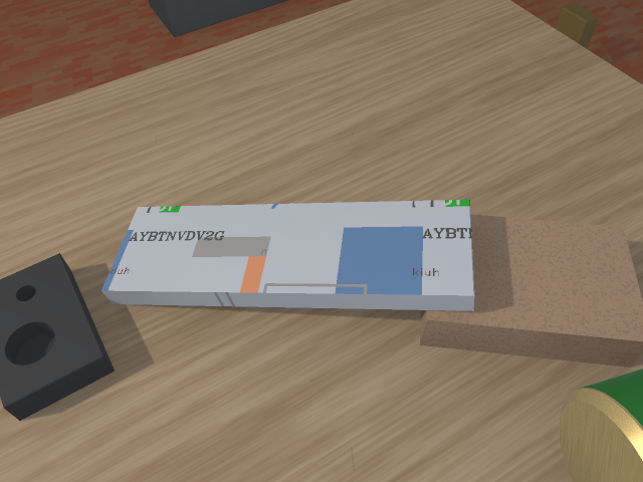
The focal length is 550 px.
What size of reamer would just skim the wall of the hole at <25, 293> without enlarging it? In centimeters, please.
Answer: 1.0 centimeters
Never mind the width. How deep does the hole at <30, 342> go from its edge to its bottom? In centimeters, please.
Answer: 1.2 centimeters
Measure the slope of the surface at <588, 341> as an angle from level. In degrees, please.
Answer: 90°
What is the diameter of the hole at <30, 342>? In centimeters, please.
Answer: 2.4 centimeters
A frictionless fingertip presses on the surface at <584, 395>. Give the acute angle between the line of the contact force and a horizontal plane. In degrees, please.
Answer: 19°
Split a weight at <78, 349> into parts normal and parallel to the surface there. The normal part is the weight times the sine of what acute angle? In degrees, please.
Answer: 90°
